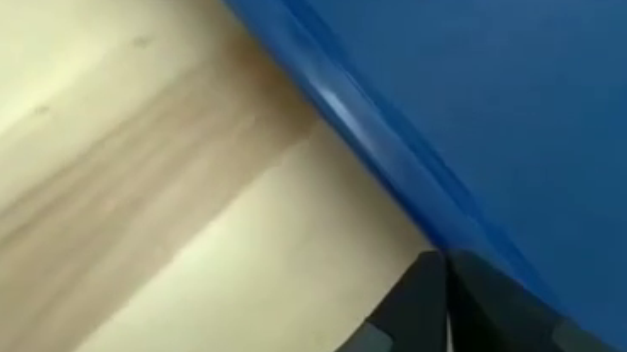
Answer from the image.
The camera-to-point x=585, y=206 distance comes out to 13.4 centimeters.
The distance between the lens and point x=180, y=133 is 12.7 centimeters.
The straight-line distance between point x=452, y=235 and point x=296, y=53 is 4.8 centimeters.
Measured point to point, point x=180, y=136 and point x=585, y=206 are 10.0 centimeters apart.
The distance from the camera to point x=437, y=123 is 13.3 centimeters.
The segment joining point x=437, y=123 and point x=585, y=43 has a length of 5.3 centimeters.
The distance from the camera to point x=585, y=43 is 14.4 centimeters.
